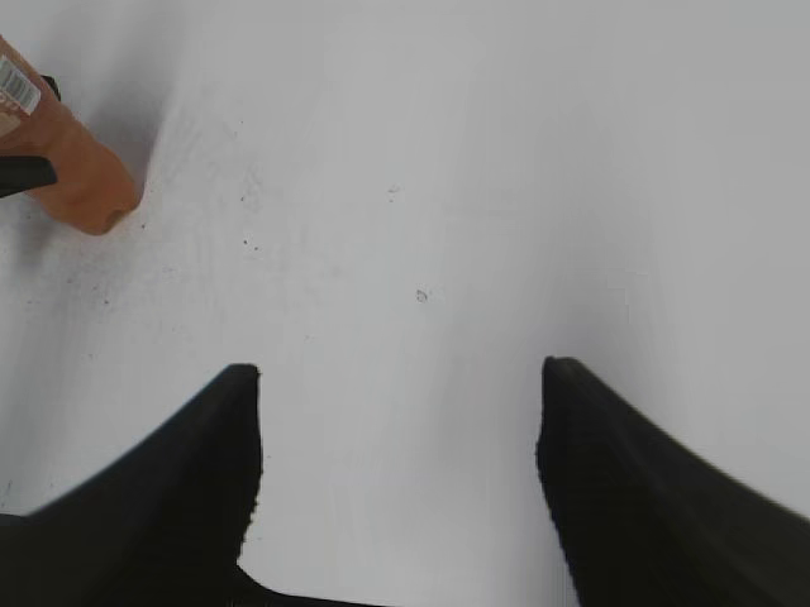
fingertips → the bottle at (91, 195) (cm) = 38.1
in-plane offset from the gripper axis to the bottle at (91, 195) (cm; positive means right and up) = -20.5, -5.0
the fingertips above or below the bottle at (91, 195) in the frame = below
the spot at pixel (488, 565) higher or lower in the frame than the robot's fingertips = lower
